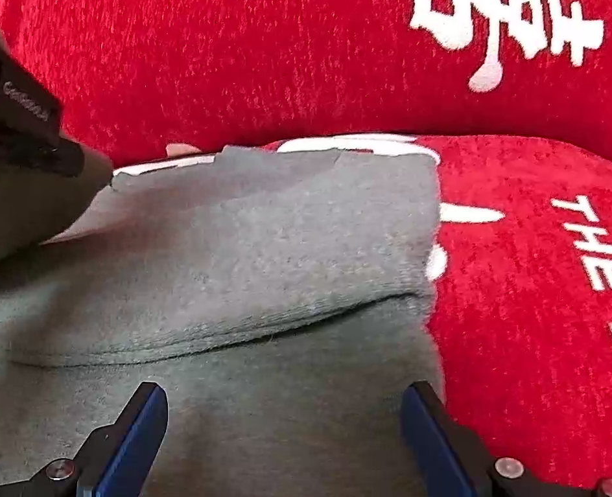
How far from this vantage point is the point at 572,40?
25.6 centimetres

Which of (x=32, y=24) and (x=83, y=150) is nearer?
(x=83, y=150)

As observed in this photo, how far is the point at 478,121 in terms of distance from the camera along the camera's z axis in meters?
0.33

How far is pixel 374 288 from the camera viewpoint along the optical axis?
14.7 centimetres

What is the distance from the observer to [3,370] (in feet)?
0.52

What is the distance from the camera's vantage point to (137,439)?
8.2cm

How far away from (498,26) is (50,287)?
0.37 meters

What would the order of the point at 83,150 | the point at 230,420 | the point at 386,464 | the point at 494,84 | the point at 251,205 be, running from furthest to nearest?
the point at 494,84
the point at 251,205
the point at 83,150
the point at 230,420
the point at 386,464

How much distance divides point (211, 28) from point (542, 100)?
0.967 feet

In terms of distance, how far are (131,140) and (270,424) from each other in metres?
0.36

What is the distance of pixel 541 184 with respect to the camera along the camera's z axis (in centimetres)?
25.0

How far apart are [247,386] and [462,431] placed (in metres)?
0.08

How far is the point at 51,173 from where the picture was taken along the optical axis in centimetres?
16.5

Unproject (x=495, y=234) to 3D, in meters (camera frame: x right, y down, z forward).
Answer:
(0.105, -0.009, 0.204)

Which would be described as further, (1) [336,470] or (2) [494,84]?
(2) [494,84]

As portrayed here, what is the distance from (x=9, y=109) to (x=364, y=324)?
14.4 cm

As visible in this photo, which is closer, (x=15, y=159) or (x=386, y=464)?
(x=386, y=464)

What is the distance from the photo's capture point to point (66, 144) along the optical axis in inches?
6.36

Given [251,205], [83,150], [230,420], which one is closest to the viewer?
[230,420]

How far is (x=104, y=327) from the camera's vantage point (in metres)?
0.16

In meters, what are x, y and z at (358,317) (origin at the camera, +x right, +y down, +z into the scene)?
(0.020, 0.026, 0.148)

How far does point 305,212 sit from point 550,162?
226mm

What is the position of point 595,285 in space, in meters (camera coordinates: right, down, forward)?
(0.145, 0.014, 0.161)
